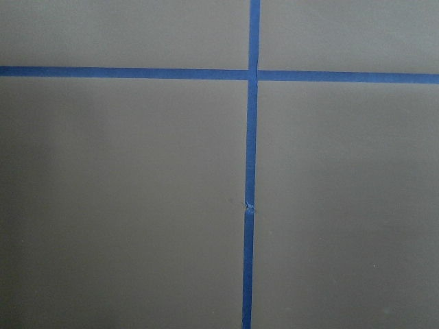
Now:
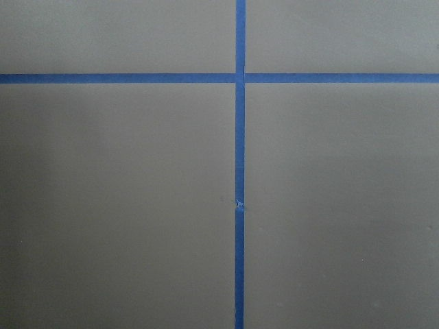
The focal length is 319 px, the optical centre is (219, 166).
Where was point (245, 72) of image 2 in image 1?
[259, 69]
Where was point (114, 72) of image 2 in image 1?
[120, 66]
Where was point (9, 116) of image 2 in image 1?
[9, 110]
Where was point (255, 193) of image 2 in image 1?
[266, 195]
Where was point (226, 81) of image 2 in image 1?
[238, 78]
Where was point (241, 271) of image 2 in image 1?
[250, 275]
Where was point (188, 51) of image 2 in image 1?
[199, 45]
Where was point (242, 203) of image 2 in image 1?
[252, 206]
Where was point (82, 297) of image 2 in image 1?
[85, 300]
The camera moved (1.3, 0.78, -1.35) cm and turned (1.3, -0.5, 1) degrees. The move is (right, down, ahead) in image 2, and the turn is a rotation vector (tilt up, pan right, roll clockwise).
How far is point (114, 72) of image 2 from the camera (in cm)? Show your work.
Same point in image 1: (120, 66)
Lens distortion: small
Corrected for the turn = (120, 66) rotated by (-1.3, 0.5, -1) degrees = (122, 76)
Disparity in x = 122 - 114 = 8 px, too small to triangulate
Estimated depth: about 33.3 cm
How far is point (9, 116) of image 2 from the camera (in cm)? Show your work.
Same point in image 1: (9, 110)
Lens distortion: small
Corrected for the turn = (9, 110) rotated by (-1.3, 0.5, -1) degrees = (13, 121)
Disparity in y = 121 - 116 = 5 px, too small to triangulate
Estimated depth: about 33.6 cm
